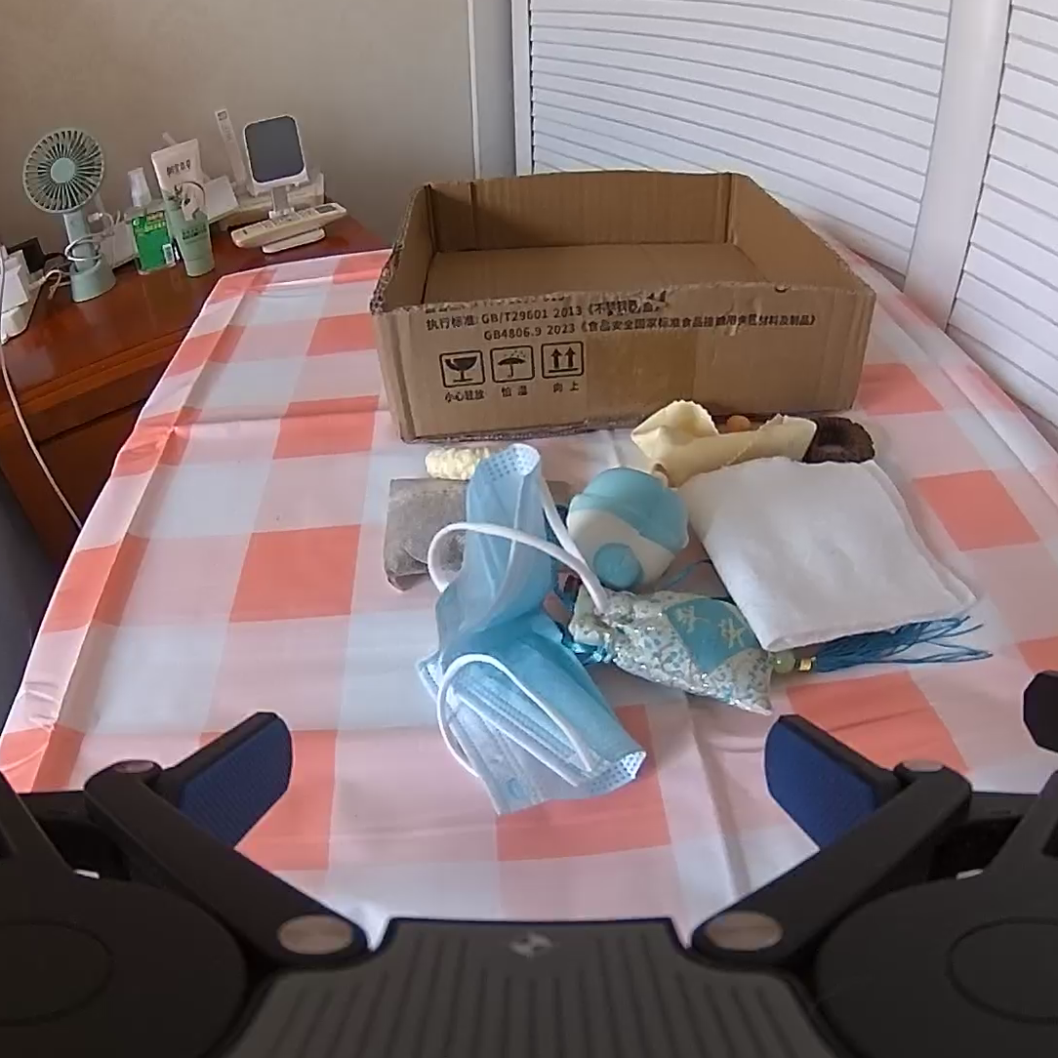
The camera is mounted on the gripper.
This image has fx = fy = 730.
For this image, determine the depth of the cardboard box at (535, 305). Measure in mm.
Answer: 325 millimeters.
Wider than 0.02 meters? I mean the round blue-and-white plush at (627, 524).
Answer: Yes
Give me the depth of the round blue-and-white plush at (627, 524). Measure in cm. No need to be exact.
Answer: It's roughly 27 centimeters from the lens.
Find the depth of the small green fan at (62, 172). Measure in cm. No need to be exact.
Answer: Depth: 63 centimeters.
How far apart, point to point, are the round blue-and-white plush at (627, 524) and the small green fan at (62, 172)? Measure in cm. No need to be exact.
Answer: It comes to 80 centimeters.
